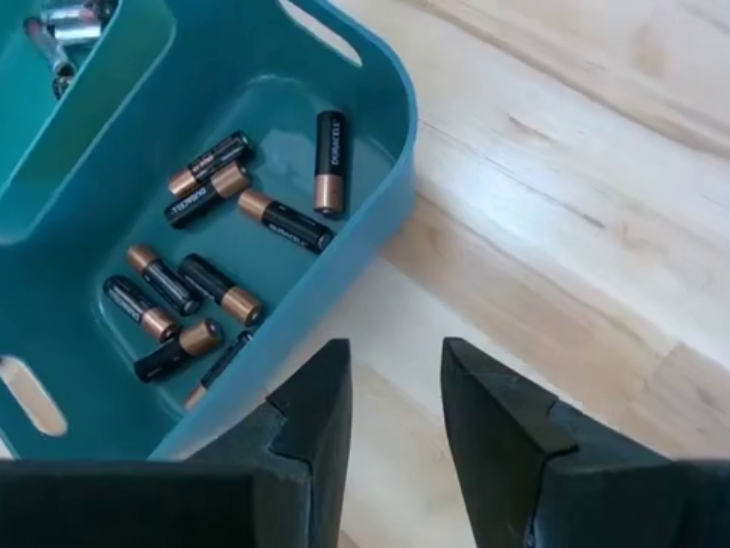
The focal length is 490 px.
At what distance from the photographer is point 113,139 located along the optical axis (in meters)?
0.234

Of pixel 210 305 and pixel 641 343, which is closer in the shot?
pixel 641 343

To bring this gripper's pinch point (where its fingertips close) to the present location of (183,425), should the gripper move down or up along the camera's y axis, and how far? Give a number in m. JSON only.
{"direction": "down", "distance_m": 0.032}

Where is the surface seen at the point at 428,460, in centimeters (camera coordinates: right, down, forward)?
(2.8, 8.3, 22.0)

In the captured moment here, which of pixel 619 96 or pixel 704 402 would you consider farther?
pixel 619 96

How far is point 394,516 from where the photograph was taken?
0.724 ft

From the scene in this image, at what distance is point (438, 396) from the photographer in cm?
22.3

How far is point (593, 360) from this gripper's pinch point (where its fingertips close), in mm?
134

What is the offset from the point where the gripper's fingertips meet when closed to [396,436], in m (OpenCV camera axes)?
(0.008, 0.054, 0.116)

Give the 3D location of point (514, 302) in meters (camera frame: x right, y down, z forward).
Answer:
(0.065, 0.012, 0.220)

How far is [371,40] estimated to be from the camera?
16.5 centimetres

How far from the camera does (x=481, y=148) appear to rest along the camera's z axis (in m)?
0.233

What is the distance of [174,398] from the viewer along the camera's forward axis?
25.4 centimetres

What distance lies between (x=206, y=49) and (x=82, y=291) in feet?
0.482

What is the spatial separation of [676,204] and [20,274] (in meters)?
0.302

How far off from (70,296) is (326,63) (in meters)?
0.183

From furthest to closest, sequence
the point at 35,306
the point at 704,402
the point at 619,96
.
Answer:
the point at 35,306, the point at 619,96, the point at 704,402

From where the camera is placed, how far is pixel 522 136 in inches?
8.99

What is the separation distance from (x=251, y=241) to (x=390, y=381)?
0.100 metres

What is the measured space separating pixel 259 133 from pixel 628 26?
18.0 centimetres

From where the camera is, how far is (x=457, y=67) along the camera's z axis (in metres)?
0.241

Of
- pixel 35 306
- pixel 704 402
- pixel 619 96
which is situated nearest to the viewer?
pixel 704 402

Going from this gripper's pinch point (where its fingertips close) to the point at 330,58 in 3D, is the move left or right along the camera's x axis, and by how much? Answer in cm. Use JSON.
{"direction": "left", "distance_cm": 2.0}

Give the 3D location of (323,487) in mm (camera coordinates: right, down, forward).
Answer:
(-6, 30, 68)

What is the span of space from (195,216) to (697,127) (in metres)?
0.236

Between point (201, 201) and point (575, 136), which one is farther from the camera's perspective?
point (201, 201)

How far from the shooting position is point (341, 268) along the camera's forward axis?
0.193 meters
